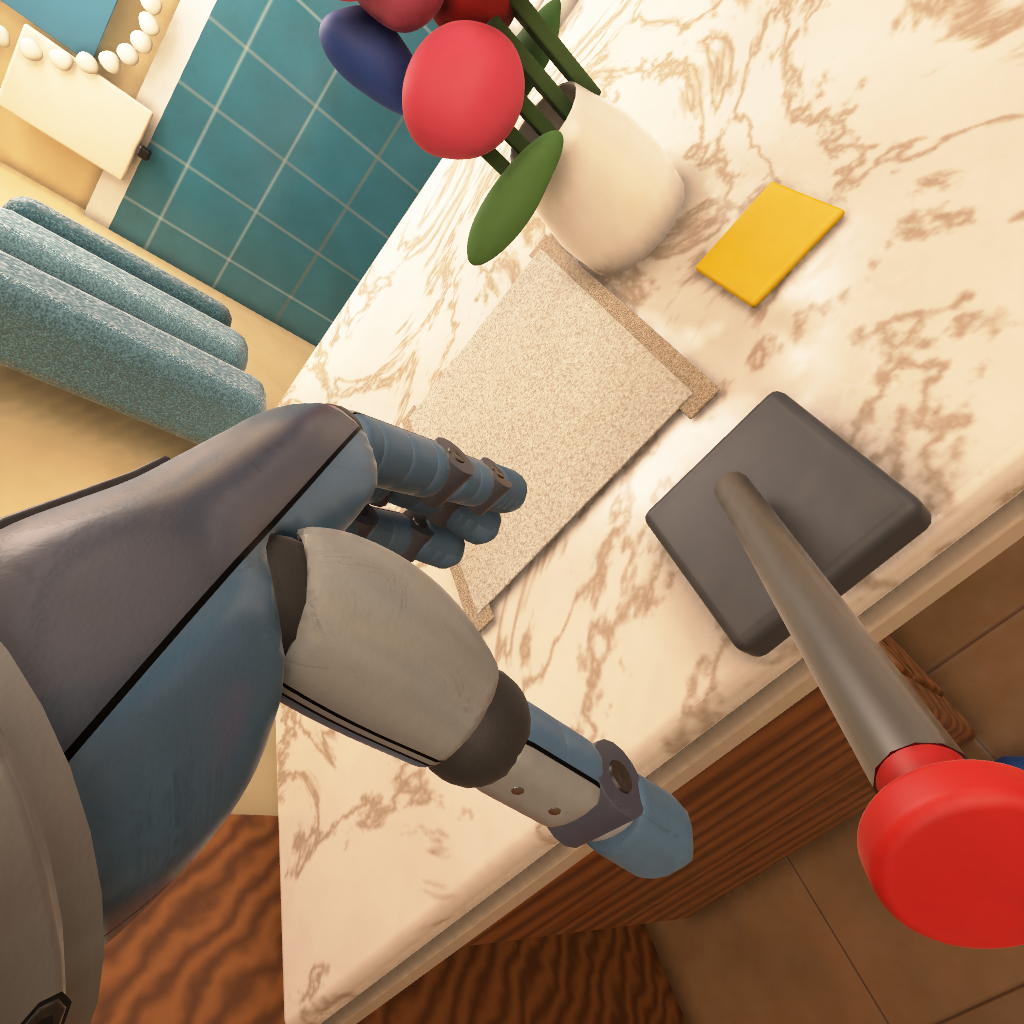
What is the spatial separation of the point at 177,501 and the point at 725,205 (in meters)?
0.75

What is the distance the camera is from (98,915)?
0.157 feet

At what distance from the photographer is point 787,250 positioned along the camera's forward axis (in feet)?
1.90

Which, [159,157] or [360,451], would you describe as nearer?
[360,451]

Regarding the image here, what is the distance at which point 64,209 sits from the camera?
2091 mm

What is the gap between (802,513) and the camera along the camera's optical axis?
44.3 cm

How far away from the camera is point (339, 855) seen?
76.2 centimetres

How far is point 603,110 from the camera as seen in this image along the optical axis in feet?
2.15

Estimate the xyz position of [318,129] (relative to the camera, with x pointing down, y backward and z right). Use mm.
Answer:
(-1402, -2206, -709)

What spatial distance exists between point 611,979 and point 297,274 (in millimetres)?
2555

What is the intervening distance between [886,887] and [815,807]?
102.4 cm

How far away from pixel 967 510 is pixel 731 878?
3.384 ft

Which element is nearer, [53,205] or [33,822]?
[33,822]

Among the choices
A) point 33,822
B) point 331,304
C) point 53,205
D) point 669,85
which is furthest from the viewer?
point 331,304

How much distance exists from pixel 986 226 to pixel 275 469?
584mm

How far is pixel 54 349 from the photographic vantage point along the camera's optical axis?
4.116 feet

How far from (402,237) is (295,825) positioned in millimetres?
1232

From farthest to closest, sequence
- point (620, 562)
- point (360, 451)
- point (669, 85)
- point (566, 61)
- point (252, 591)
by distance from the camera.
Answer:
point (669, 85) > point (566, 61) > point (620, 562) > point (360, 451) > point (252, 591)

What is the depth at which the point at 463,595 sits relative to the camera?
0.76 meters

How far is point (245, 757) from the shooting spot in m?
0.07

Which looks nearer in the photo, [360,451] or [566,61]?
[360,451]

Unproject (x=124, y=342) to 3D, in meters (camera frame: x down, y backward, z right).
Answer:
(-0.368, -1.307, -0.842)

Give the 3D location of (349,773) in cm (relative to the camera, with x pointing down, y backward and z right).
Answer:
(35.2, -80.9, -21.9)
